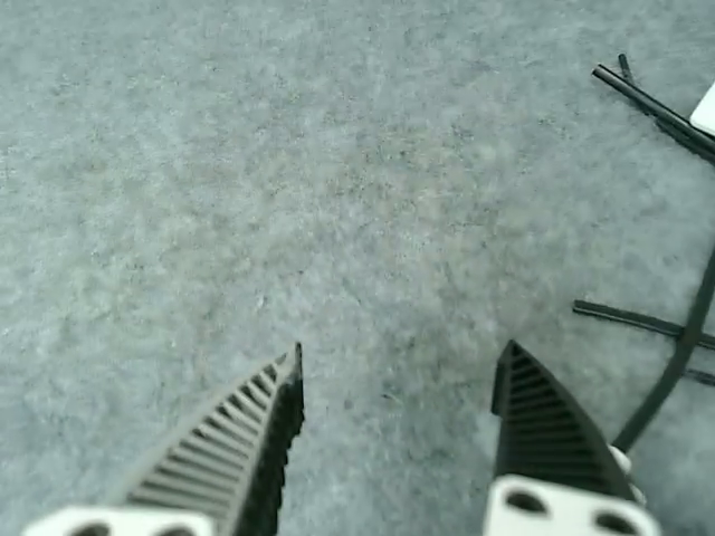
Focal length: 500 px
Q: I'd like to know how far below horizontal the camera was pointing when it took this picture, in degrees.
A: 62
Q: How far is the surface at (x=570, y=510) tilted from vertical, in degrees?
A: 50
